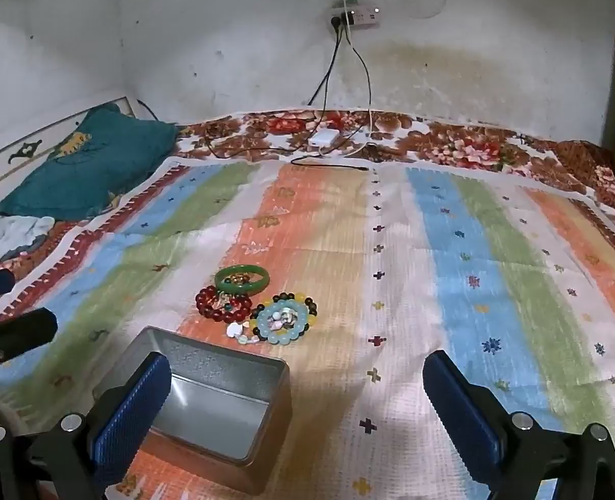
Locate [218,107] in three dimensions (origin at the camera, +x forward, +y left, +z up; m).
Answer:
(1.144, 0.352, 0.579)

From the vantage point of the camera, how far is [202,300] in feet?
1.24

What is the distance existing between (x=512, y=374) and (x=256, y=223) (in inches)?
17.54

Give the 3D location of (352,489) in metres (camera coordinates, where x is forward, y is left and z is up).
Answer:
(0.176, -0.034, -0.170)

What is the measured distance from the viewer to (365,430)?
0.23 meters

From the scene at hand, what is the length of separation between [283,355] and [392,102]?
3.325 feet

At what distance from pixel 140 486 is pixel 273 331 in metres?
0.22

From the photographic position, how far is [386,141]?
0.92 metres

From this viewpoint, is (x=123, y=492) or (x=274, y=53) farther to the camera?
(x=274, y=53)

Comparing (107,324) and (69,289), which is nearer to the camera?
(107,324)

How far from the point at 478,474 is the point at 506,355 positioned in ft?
0.97

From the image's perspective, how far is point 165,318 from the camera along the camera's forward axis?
1.175 ft

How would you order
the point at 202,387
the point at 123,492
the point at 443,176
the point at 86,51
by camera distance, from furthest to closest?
the point at 86,51 → the point at 443,176 → the point at 202,387 → the point at 123,492

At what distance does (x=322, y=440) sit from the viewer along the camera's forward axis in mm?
223

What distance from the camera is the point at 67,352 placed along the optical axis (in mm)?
292

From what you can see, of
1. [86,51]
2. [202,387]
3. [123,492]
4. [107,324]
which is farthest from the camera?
[86,51]

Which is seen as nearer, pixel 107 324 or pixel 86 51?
pixel 107 324

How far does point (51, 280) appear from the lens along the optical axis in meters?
0.43

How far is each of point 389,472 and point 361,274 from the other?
272 mm

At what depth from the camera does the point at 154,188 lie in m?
0.76

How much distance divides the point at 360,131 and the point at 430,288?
744 mm

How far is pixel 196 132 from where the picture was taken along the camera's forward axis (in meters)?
1.07

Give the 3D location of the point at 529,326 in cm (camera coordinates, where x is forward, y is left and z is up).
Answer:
(31.8, -28.4, -9.2)
